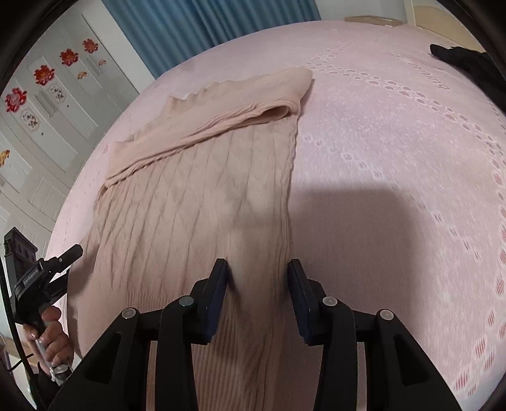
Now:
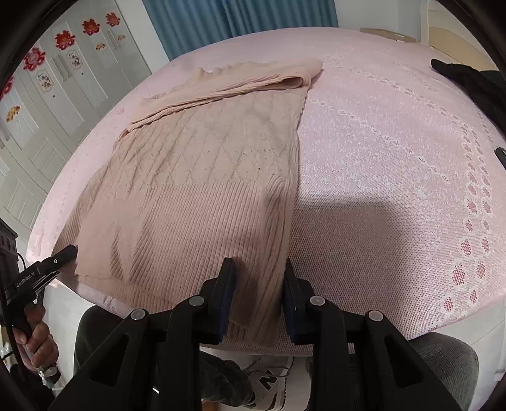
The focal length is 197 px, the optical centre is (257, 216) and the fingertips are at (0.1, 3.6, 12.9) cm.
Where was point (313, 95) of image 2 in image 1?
[306, 128]
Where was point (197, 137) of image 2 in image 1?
[166, 213]
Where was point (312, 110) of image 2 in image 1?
[306, 159]
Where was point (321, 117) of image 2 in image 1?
[319, 170]
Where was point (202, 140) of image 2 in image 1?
[171, 220]
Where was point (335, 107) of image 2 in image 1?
[337, 148]
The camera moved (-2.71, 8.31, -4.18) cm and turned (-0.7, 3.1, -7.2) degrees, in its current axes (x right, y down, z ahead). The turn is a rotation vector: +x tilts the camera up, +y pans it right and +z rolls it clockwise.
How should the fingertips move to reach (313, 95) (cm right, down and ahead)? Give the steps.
Same point in image 1: (306, 128)
Lens distortion: too large to triangulate
Estimated depth: about 23.6 cm
Right of the camera: about 8.1 cm
Down from the camera: about -17.4 cm
Offset = (right, down, depth) - fingertips = (8.1, -17.4, 23.6) - (0.1, 3.6, 12.9) = (8.0, -21.0, 10.7) cm
Between the fingers? no
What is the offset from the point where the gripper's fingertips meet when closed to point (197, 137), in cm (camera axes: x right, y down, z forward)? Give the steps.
Same point in image 1: (166, 213)
Lens distortion: too large to triangulate
Estimated depth: about 22.0 cm
Right of the camera: about -7.4 cm
Down from the camera: about -9.8 cm
Offset = (right, down, depth) - fingertips = (-7.4, -9.8, 22.0) - (0.1, 3.6, 12.9) = (-7.5, -13.4, 9.1) cm
Between the fingers? no
